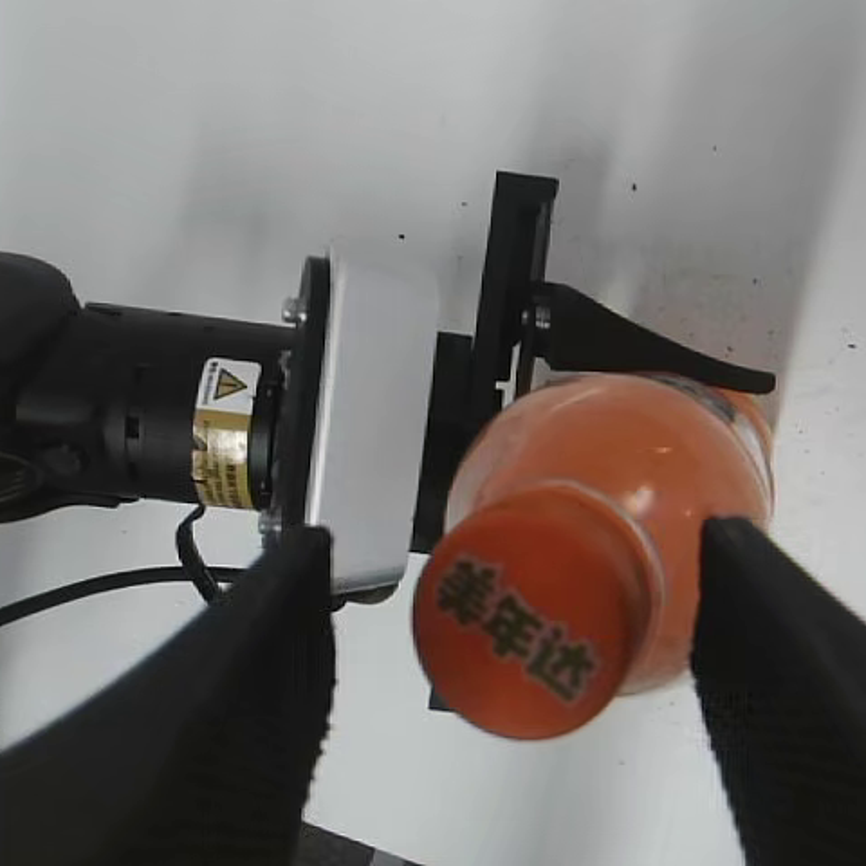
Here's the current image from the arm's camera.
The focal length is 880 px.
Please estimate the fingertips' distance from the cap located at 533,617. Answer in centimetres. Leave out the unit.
1.7
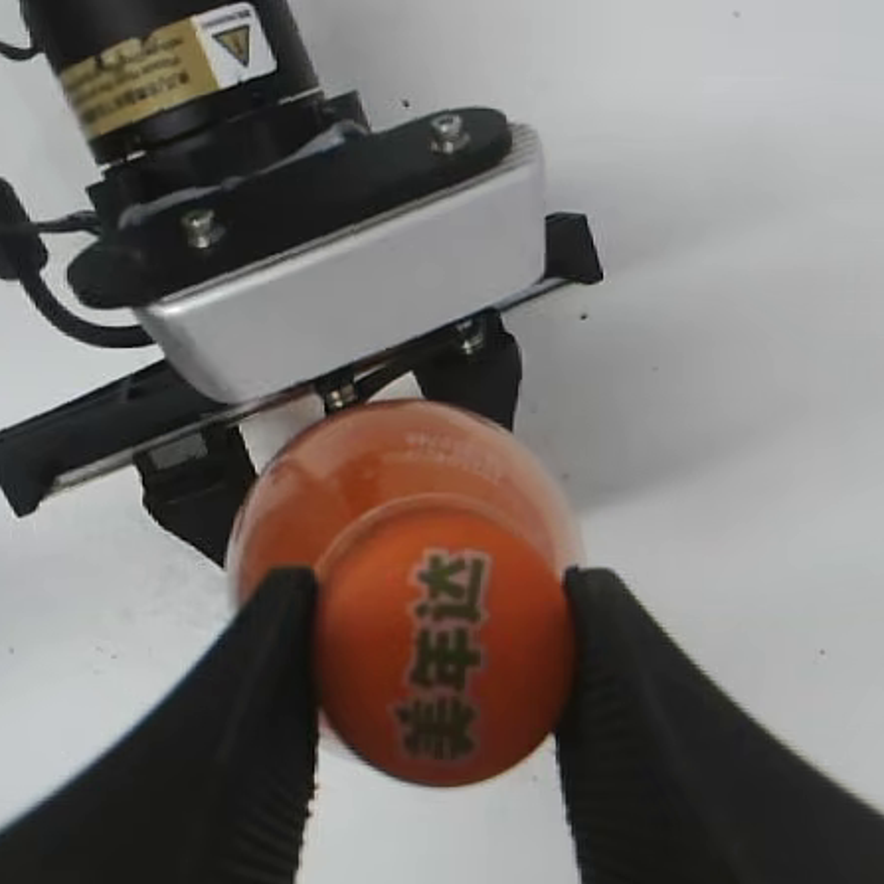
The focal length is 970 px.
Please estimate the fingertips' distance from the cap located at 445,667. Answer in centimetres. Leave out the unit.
2.1
